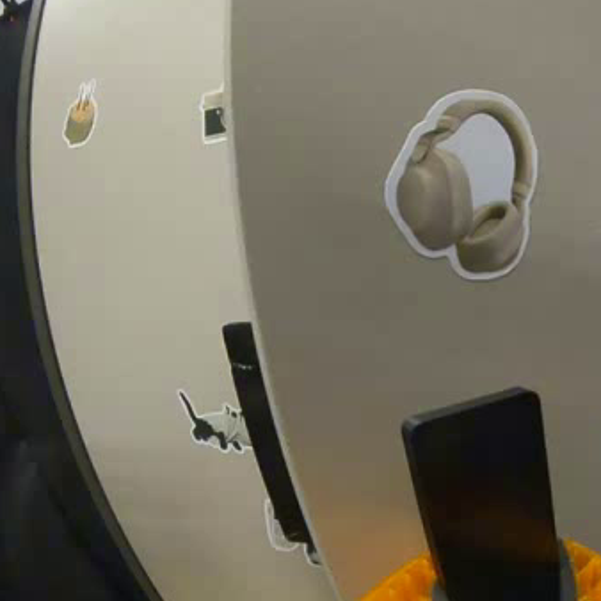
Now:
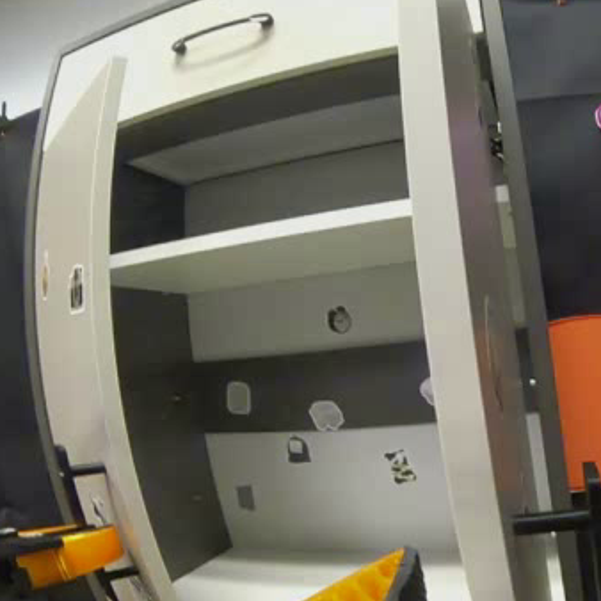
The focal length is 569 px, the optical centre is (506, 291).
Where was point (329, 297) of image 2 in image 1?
hidden
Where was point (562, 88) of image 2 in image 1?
out of view
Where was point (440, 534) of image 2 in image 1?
hidden
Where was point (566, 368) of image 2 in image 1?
out of view
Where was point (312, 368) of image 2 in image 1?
hidden
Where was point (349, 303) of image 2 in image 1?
hidden
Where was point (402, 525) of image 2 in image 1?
hidden
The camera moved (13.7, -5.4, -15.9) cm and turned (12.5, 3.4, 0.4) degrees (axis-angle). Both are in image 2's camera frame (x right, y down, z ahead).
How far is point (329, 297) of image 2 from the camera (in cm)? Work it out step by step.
In image 1: hidden, so can't triangulate
Estimated depth: about 77.7 cm
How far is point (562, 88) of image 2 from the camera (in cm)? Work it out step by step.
In image 1: out of view, so can't triangulate
Estimated depth: about 99.7 cm
